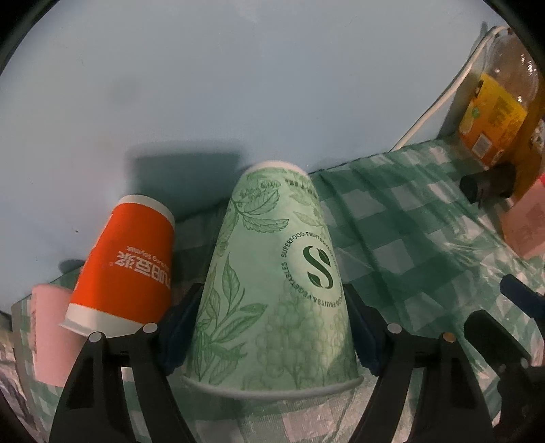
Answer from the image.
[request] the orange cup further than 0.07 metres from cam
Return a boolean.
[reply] true
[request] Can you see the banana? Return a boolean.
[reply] false
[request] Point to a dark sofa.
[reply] no dark sofa visible
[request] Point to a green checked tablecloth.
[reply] (x=409, y=221)
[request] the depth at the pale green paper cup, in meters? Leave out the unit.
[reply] 0.073
